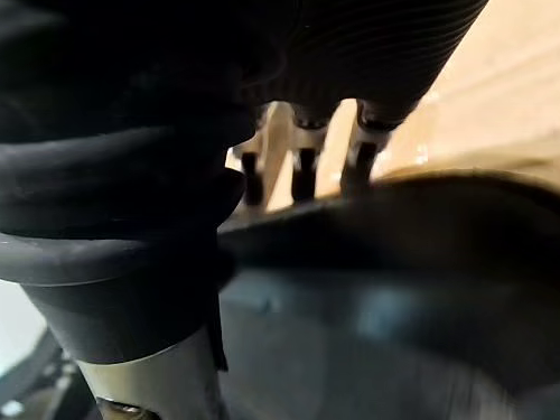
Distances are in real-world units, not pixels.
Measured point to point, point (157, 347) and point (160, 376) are 9 mm apart.
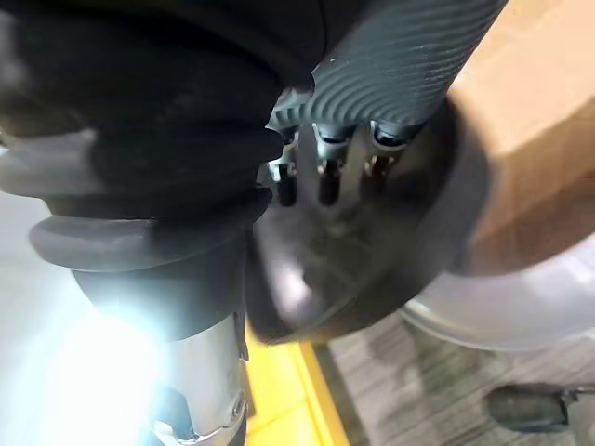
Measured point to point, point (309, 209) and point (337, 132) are 74 mm apart.
